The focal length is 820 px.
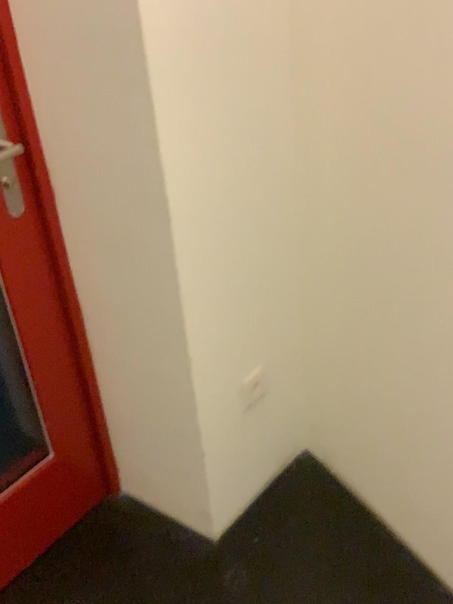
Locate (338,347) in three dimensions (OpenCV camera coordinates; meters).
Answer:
(0.26, 0.10, 1.90)

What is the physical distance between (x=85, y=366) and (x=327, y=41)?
91 centimetres

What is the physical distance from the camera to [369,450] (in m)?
1.92

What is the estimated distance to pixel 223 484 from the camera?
6.35 feet

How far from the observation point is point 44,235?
5.63 feet

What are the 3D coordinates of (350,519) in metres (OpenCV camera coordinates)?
(0.30, 0.53, 2.00)

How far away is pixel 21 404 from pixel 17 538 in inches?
12.4

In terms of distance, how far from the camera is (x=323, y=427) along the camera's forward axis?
2102 millimetres

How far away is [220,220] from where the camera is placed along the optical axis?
1.62 metres

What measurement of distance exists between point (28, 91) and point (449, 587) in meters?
1.36

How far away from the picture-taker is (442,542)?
177cm

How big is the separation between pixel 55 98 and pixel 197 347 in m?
0.55

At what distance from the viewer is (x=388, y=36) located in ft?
4.44

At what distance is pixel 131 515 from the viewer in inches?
81.1

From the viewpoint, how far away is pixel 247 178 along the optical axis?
1.64 meters

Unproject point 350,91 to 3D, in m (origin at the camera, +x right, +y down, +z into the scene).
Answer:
(0.23, -0.39, 1.50)

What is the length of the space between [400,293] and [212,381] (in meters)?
0.45
